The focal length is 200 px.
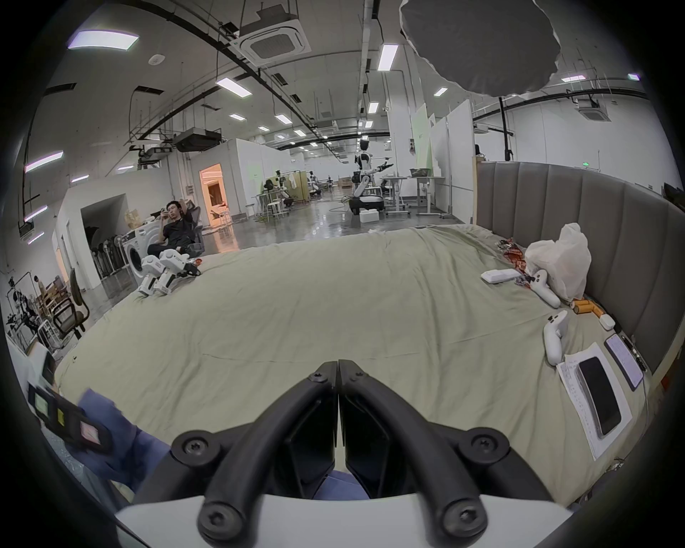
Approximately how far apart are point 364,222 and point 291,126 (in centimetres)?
552.2

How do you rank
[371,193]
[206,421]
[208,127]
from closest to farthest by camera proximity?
[206,421] < [371,193] < [208,127]

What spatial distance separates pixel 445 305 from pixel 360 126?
743.8 cm

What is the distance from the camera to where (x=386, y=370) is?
11.67 inches

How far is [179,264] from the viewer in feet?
2.407

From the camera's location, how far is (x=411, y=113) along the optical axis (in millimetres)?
4264

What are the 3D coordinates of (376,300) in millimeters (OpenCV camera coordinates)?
(79, 62, 475)

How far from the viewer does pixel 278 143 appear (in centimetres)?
608.5

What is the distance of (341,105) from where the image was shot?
5551 mm

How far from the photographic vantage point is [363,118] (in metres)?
5.704

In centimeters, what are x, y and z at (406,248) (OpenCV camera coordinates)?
(24.5, -10.0, 74.9)

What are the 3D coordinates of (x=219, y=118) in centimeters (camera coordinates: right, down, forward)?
(-421.5, -533.1, 472.8)

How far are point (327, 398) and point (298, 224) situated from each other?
4.298 meters

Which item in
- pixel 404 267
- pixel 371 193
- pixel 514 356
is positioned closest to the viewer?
pixel 514 356

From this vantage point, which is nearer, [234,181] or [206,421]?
[206,421]

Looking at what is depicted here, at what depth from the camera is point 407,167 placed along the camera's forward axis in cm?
478.2

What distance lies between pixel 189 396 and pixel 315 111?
8279mm

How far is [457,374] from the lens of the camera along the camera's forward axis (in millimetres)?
261

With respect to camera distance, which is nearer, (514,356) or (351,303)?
(514,356)

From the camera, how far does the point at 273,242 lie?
127.73 inches

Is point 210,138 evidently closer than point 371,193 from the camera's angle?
No

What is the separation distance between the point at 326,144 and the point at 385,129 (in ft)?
6.961

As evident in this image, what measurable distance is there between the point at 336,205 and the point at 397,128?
110.96 inches
